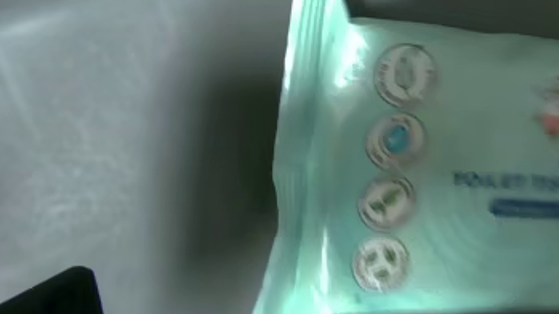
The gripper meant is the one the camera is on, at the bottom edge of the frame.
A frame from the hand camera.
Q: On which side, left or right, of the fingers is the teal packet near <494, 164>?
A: right
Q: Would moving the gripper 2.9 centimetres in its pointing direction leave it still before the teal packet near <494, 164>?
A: yes
